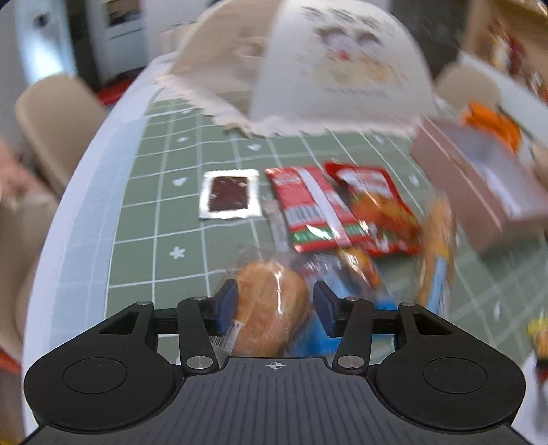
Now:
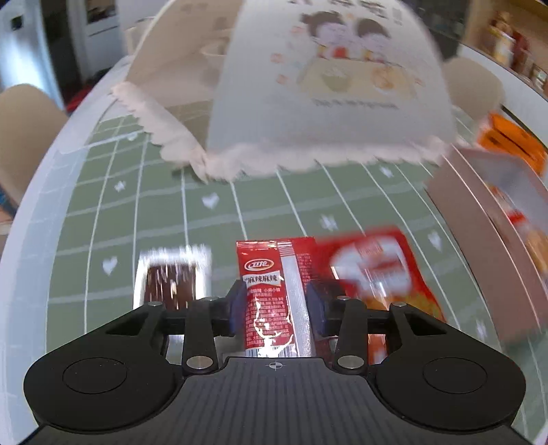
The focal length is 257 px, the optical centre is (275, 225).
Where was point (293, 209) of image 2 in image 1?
[311, 154]
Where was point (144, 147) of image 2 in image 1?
[197, 117]
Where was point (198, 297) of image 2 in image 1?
[248, 195]
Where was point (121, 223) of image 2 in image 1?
[187, 158]
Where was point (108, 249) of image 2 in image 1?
[177, 172]
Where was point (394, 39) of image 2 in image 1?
[386, 47]
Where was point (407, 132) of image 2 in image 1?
[396, 114]
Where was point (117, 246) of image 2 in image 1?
[185, 170]
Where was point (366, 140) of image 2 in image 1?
[363, 118]
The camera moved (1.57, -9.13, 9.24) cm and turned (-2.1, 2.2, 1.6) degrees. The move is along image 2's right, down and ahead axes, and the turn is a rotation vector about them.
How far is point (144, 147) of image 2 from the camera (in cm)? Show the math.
Same point in image 1: (197, 117)
Lens distortion: too large to triangulate
Depth by eye ~ 27.8 cm
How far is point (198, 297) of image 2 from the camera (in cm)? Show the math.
Same point in image 1: (248, 195)
Lens distortion: small
Without the rotation = (248, 195) rotated by (2.1, -2.2, -1.6) degrees = (237, 186)
Parallax in y = 186 - 297 = -111 px
Pixels from centre = 186 - 225 = -39 px
Depth = (focal length * move down - pixels from centre * move ahead) / parallax = (257 * (-9.13) - (-39) * 9.24) / (-111) = (-2346.41 - (-360.36)) / (-111) = -1986.05 / (-111) = 17.9 cm
